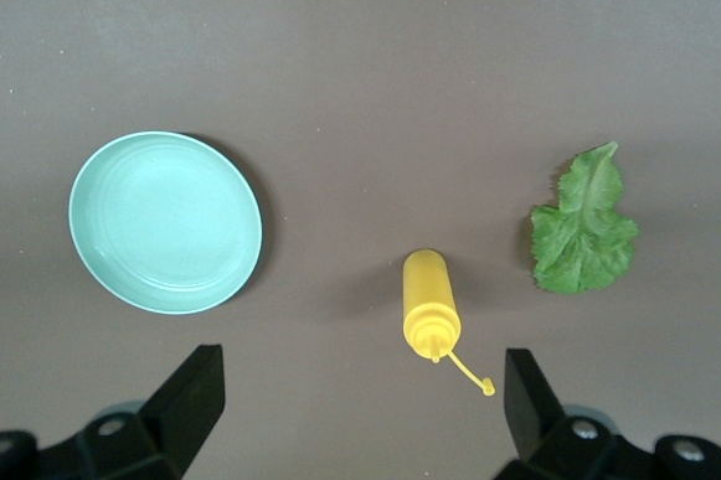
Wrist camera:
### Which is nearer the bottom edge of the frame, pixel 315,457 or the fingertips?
Pixel 315,457 is nearer the bottom of the frame than the fingertips.

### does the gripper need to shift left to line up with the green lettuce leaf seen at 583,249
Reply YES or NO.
NO.

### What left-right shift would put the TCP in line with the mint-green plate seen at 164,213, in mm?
To line the gripper up with the mint-green plate seen at 164,213, it needs to move 238 millimeters to the left.

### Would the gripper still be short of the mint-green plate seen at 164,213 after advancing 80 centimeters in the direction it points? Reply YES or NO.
NO.

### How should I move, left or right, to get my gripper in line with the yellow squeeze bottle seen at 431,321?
The lateral correction needed for the yellow squeeze bottle seen at 431,321 is to the right.

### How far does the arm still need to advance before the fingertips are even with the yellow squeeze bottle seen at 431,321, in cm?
Along the gripper's pointing direction, the yellow squeeze bottle seen at 431,321 lies ahead of the fingertips by 20.9 centimeters.

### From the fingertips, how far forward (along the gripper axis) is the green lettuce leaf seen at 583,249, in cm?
The remaining forward travel before the fingers are even with the green lettuce leaf seen at 583,249 is 34.6 centimeters.

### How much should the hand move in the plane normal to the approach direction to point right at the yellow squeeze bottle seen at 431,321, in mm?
Aligning the claw with the yellow squeeze bottle seen at 431,321 in the end effector's frame takes 38 millimeters to the right and 74 millimeters down.

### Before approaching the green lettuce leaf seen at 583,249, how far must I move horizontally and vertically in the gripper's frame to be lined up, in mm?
To center the green lettuce leaf seen at 583,249 on the tool axis, the gripper moves 212 millimeters to the right and 51 millimeters down.

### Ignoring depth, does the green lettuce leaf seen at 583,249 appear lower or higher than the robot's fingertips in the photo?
In the photo, the green lettuce leaf seen at 583,249 appears higher than the robot's fingertips.

